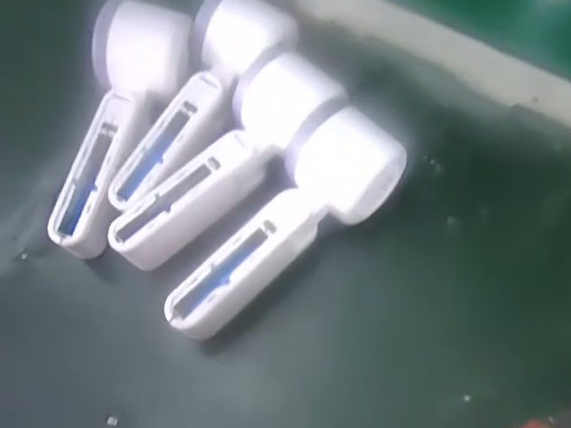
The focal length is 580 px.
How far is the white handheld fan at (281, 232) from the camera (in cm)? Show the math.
Edges: (382, 130), (195, 340)
Actual span: about 16.2 cm
Span in pixels = sqrt((382 - 195)^2 + (340 - 130)^2) = 281 px
Depth = focal length * actual span / span in pixels = 580 * 16.2 / 281 = 33.4 cm
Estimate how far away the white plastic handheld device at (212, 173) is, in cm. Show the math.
Edges: (318, 69), (129, 262)
Actual span: about 16.5 cm
Span in pixels = sqrt((318 - 129)^2 + (262 - 69)^2) = 270 px
Depth = focal length * actual span / span in pixels = 580 * 16.5 / 270 = 35.4 cm
